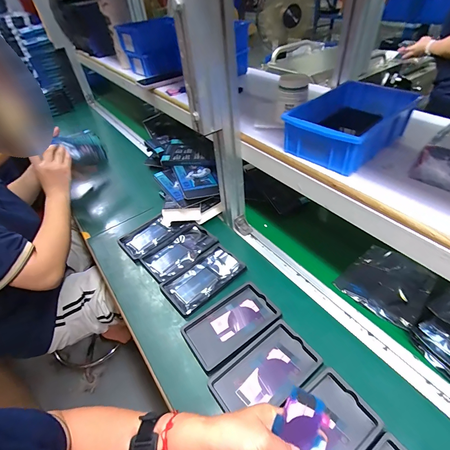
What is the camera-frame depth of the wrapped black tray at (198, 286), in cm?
56.8
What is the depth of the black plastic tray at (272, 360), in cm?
43.1
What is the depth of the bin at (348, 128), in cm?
44.8
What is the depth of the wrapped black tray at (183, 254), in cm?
62.6
